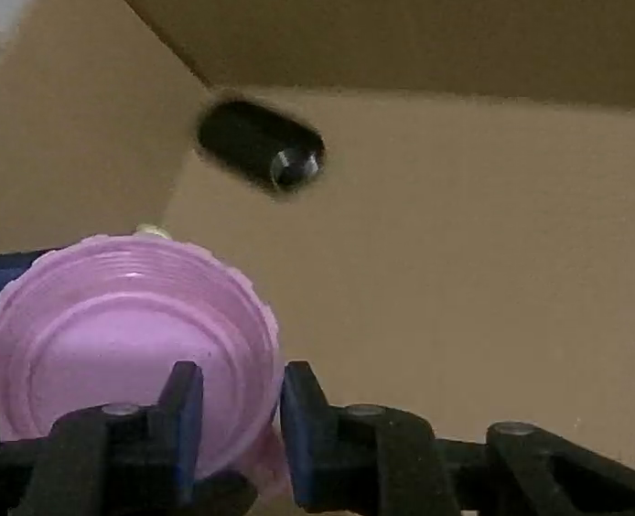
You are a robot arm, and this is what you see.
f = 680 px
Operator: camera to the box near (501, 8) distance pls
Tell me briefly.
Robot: 22.4 cm.
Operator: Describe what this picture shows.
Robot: A black gripper reaches into a cardboard box, with one finger over the rim of a round pink dish-like object and a dark cylinder lying farther back.
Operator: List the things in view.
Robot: Pink round dish, black cylinder, cardboard box, black gripper fingers
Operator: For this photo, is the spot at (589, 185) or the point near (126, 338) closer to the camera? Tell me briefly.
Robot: That's the point near (126, 338).
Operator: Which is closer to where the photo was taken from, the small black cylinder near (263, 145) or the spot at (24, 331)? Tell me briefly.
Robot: That would be the spot at (24, 331).
